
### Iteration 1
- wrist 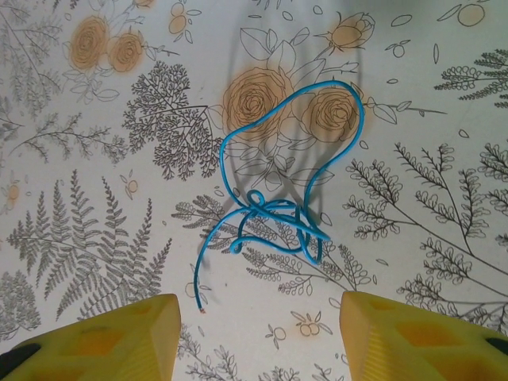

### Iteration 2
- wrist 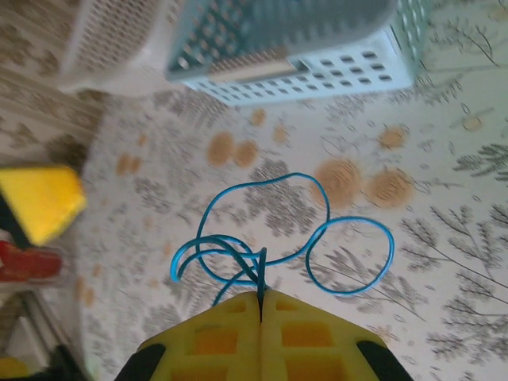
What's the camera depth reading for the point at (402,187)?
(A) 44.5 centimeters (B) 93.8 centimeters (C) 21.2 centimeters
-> (C)
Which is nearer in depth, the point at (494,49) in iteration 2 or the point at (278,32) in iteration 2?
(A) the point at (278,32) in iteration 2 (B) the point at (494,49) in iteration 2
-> (B)
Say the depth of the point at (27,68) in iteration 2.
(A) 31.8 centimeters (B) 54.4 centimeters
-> (B)
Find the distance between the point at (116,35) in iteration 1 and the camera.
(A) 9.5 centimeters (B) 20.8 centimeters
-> (B)
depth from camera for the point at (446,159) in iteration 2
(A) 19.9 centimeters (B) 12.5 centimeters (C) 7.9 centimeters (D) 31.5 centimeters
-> (A)
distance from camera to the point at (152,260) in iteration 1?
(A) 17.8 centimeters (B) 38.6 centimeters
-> (A)
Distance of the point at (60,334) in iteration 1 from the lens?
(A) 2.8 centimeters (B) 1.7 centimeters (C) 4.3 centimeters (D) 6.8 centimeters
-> (D)
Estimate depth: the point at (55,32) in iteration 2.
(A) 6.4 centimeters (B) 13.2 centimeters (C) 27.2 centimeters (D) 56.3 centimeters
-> (D)
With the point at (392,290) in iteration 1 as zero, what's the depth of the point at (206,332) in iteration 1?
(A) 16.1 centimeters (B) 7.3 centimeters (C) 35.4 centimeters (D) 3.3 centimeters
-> (D)
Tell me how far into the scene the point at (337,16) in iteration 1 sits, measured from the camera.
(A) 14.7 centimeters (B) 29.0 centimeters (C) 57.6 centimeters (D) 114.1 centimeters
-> (A)
